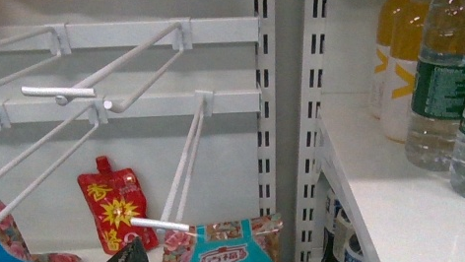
how far from the white shelf board at (416,228) are the gripper tips right now
In inches, please.
10.9 inches

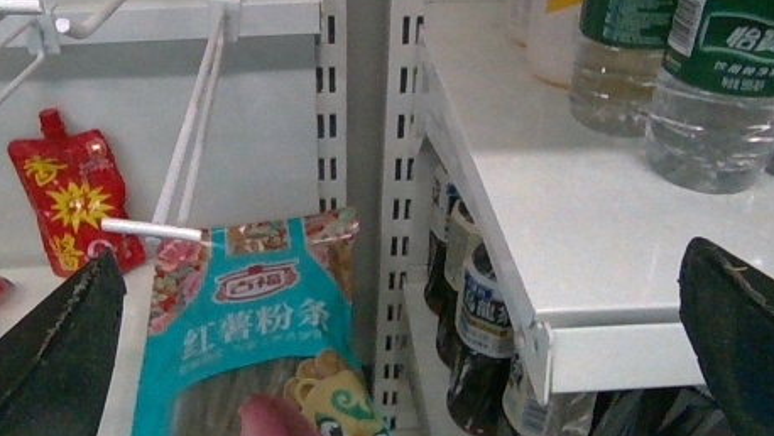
how far from the white shelf board at (585,232) are the gripper tips right now
In inches, please.
11.0 inches

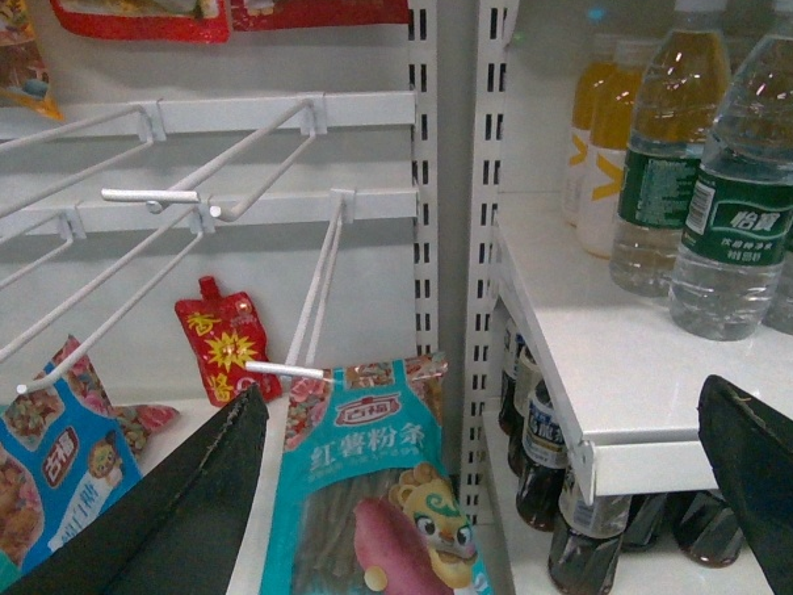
how far from the white shelf board at (625,374) are the gripper tips right now
In inches, please.
10.8 inches

